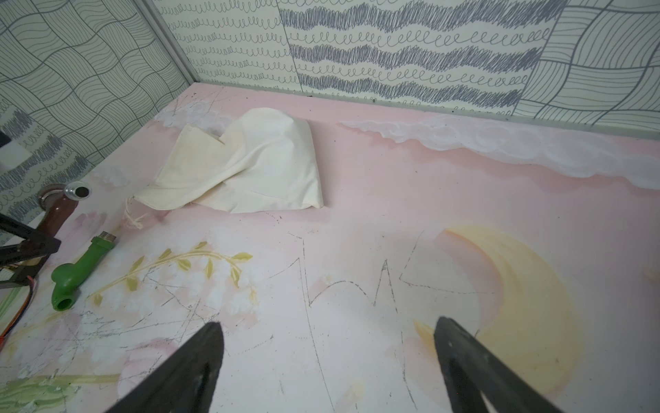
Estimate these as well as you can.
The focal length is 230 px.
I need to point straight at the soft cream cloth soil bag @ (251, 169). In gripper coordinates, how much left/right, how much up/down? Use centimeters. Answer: 11.5 centimeters to the left; 2.6 centimeters down
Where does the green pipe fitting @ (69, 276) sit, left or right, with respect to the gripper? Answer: left
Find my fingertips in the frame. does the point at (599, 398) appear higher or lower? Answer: lower
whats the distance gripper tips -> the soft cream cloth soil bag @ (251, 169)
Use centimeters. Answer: 28.7 centimeters
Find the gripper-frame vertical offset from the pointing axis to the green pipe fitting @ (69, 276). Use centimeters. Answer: 15.0 centimeters down
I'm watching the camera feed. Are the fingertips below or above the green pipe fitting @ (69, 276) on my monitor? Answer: below
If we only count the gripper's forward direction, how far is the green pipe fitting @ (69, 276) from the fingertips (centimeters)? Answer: 18.6 centimeters
